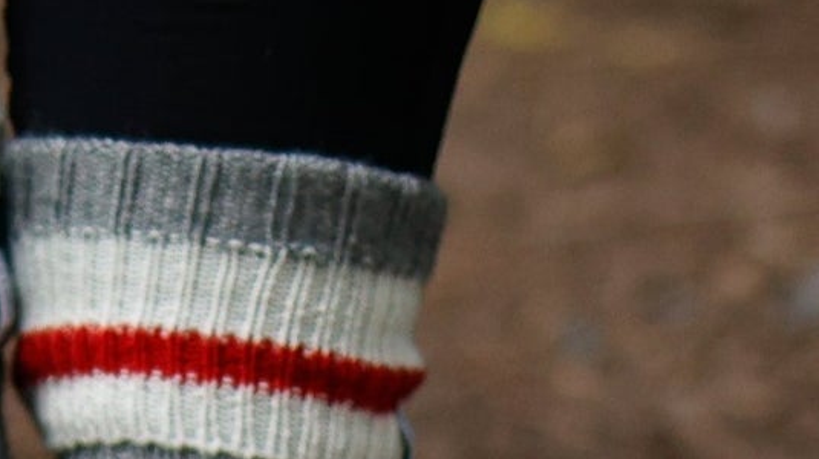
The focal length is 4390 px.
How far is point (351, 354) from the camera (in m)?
1.11
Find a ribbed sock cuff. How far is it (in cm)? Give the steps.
Pixel: (221, 302)
Edge pixels: (11, 259), (412, 341)
Span in the image = sqrt((412 - 11)^2 + (341 - 259)^2) = 409 px
Real span ≈ 10.3 cm
Depth = focal length * real span / span in the image = 4390 * 10.3 / 409 = 110.6 cm
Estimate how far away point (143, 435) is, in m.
1.10
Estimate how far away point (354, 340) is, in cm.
111.1
